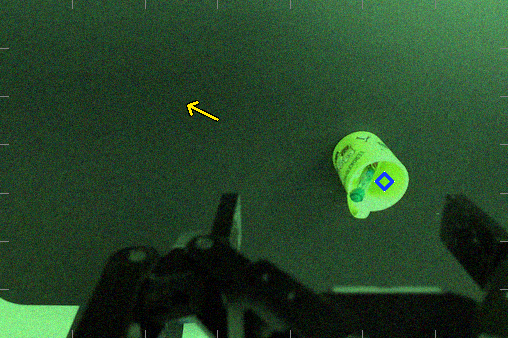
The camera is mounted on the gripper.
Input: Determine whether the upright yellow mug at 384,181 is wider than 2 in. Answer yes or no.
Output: yes
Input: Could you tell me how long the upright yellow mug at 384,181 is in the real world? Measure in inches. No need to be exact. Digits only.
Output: 5
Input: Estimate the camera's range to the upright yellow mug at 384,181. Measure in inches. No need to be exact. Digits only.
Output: 22
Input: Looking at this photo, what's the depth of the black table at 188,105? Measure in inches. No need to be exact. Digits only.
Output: 21
